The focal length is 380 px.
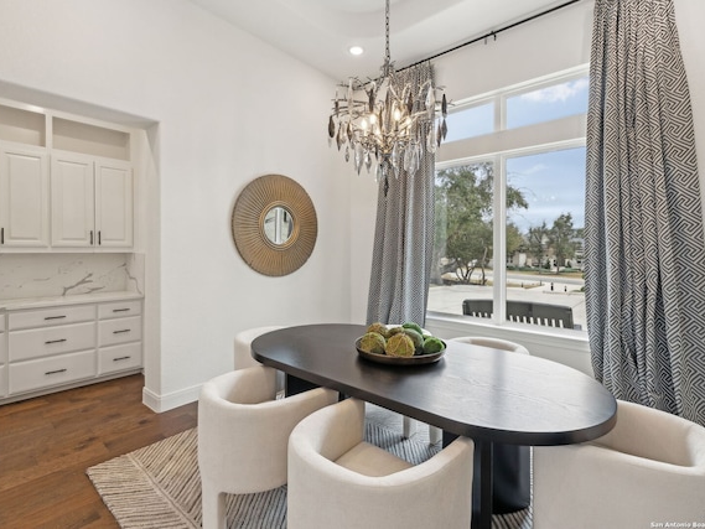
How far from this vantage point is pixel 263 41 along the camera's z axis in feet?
11.8

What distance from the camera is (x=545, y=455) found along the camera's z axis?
1248 millimetres

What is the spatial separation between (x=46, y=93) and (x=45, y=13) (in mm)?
494

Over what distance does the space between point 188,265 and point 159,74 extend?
4.84ft

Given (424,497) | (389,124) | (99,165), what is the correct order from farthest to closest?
(99,165) > (389,124) > (424,497)

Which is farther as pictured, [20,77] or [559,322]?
[559,322]

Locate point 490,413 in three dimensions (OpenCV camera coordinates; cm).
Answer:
(47, 51, 128)

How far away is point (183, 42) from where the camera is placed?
3.04 metres

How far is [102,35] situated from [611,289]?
390 cm

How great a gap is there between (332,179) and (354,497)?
3.64 meters

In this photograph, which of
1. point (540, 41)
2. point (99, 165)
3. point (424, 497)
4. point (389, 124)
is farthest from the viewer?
point (99, 165)

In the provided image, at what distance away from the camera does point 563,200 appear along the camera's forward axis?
3.05 metres

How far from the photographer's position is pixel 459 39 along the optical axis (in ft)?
11.1

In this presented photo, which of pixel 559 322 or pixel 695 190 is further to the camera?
pixel 559 322

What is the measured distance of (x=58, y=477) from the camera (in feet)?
6.85

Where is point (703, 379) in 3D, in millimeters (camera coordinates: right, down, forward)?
(2187, 719, 2301)

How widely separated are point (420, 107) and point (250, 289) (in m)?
2.19

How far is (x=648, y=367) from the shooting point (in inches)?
93.2

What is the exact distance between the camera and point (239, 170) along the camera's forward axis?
3424 millimetres

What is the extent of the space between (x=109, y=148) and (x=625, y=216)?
469 centimetres

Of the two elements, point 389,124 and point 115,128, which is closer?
point 389,124

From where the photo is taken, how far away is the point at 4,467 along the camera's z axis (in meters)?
2.18

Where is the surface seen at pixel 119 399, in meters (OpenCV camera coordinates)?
(-1.95, 1.13, 3.20)
